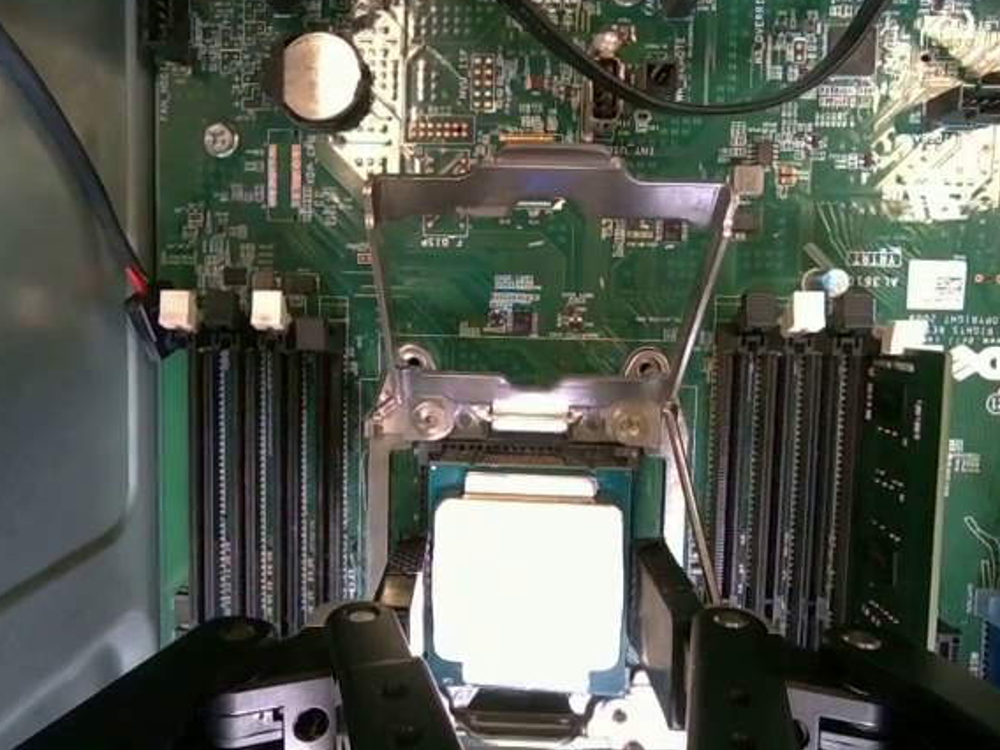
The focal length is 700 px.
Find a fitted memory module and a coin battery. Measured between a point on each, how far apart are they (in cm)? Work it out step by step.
Fitted memory module: pixel (902, 483), depth ~ 14.3 cm
Coin battery: pixel (321, 78), depth ~ 15.9 cm
Difference across the image ~ 15.4 cm
Depth difference = 15.9 - 14.3 = 1.6 cm
Straight-line distance = sqrt(difference across the image**2 + depth difference**2) = sqrt(15.4**2 + 1.6**2) = 15.5 cm
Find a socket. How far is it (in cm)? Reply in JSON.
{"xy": [523, 453], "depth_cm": 16.2}
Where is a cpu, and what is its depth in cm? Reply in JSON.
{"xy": [527, 588], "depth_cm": 14.8}
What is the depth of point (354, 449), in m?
0.17
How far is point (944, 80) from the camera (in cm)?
15.9
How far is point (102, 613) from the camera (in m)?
0.15
